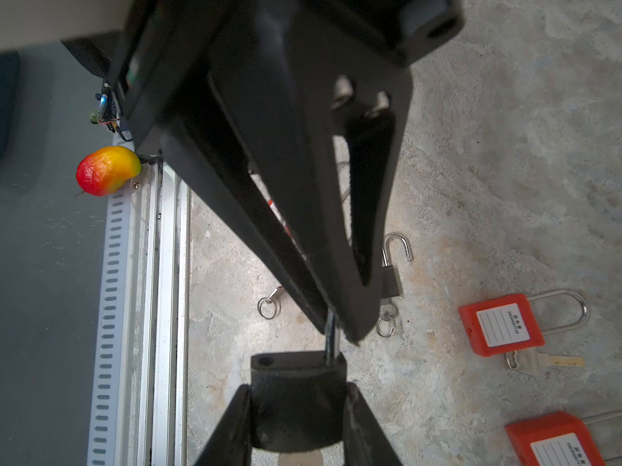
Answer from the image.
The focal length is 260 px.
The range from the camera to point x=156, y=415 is 275 millimetres.
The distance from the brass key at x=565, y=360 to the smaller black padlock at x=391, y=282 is 144 millimetres.
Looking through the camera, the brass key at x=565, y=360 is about 224 millimetres away.
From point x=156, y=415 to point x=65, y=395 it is 139 millimetres.
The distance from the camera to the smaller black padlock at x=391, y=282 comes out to 254 millimetres.
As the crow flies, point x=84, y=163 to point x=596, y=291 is 537 millimetres.
